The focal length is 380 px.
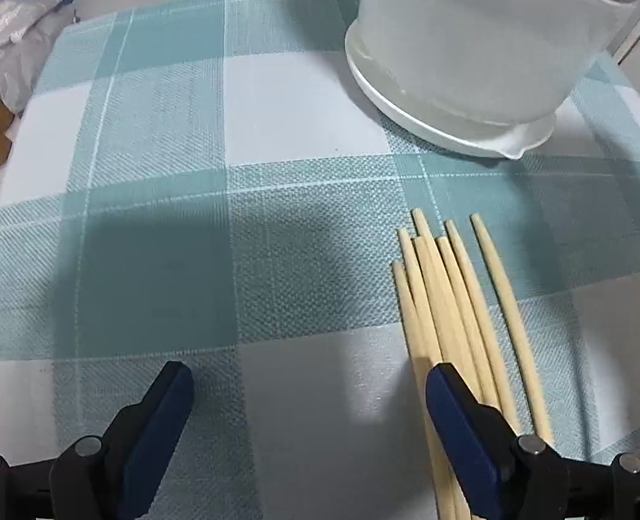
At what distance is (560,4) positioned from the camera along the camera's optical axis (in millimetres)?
75

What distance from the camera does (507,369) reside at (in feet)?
0.415

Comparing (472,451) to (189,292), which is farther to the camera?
(189,292)

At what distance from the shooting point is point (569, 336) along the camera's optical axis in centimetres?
13.4

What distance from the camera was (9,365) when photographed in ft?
0.353

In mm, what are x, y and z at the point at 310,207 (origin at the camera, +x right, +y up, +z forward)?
(-4, 20, 145)

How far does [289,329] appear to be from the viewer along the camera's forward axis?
0.417 feet

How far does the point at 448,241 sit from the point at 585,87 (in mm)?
195

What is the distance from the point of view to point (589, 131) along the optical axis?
0.184m

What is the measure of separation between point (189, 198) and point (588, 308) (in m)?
0.180

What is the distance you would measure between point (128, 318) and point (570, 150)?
0.235 m

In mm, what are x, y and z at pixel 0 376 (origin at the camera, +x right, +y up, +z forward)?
(-128, -45, 105)

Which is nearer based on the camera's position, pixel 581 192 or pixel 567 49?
pixel 567 49

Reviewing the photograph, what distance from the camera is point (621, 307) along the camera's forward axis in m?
0.142

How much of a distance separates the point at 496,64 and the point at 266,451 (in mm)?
153

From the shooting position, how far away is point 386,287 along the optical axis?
0.136 meters

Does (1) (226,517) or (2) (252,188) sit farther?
(2) (252,188)
